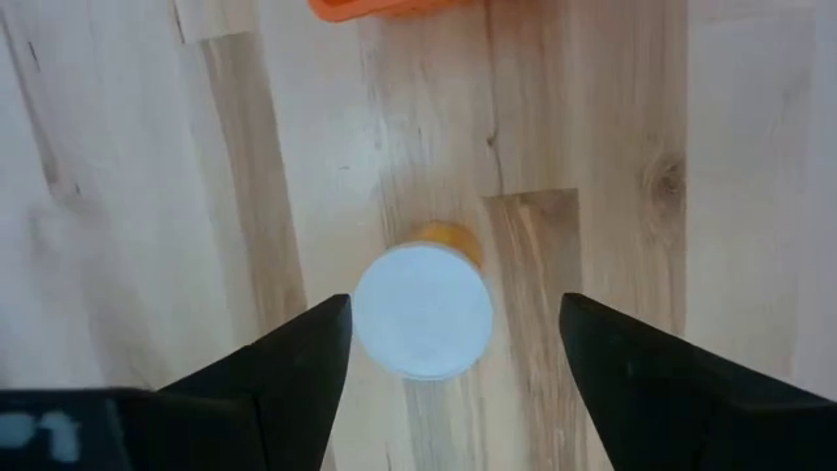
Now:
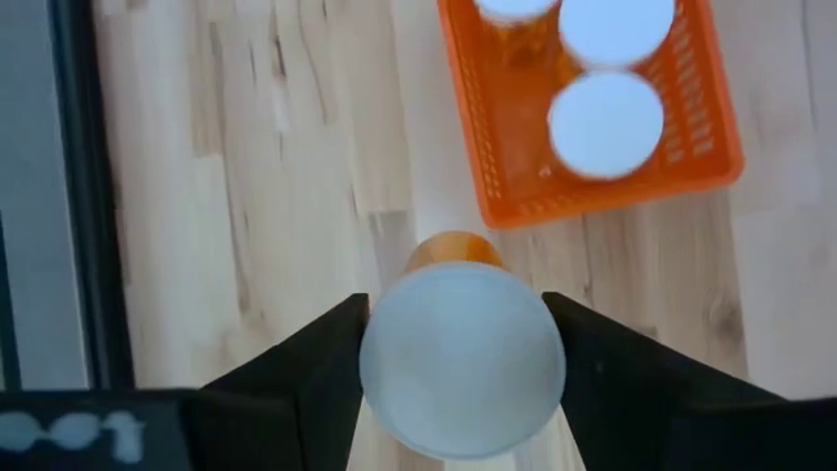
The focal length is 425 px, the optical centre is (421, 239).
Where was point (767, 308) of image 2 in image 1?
[718, 160]
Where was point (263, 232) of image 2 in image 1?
[61, 72]
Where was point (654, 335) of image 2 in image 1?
[574, 200]
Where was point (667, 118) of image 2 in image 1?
out of view
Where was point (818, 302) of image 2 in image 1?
[781, 151]
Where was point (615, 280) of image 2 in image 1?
[528, 127]
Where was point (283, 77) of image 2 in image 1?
out of view
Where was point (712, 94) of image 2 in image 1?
out of view
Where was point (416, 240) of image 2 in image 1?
[268, 74]
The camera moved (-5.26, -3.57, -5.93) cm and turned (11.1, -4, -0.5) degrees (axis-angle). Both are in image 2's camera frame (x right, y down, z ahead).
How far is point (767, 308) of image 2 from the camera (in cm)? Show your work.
Same point in image 1: (718, 160)
Lens distortion: small
Corrected for the turn = (718, 160) rotated by (-11.1, 4, 0.5) degrees = (759, 244)
Shift in y = 244 − 308 = -64 px
Pixels from centre = 244 − 239 = 5 px
Depth = (focal length × move down − pixels from centre × move ahead) / shift = (425 × (-3.57) − 5 × (-5.93)) / (-64) = (-1517.25 − (-29.65)) / (-64) = -1487.6 / (-64) = 23.2 cm
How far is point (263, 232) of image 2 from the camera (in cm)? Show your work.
Same point in image 1: (61, 72)
Lens distortion: small
Corrected for the turn = (61, 72) rotated by (-11.1, 4, 0.5) degrees = (127, 165)
Shift in x = 127 − 263 = -136 px
Pixels from centre = 127 − 421 = -294 px
Depth = (focal length × move right − pixels from centre × move ahead) / shift = (425 × (-5.26) − (-294) × (-5.93)) / (-136) = (-2235.5 − 1743.42) / (-136) = -3978.92 / (-136) = 29.3 cm
